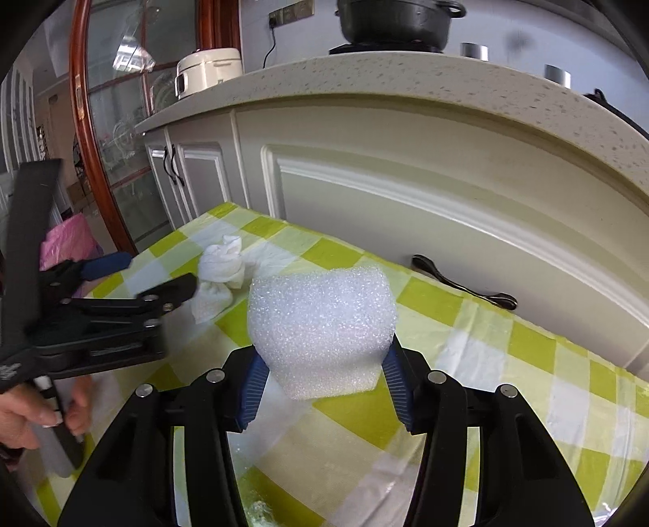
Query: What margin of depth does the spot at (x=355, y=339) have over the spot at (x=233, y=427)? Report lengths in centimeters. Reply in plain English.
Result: Close to 3.0 cm.
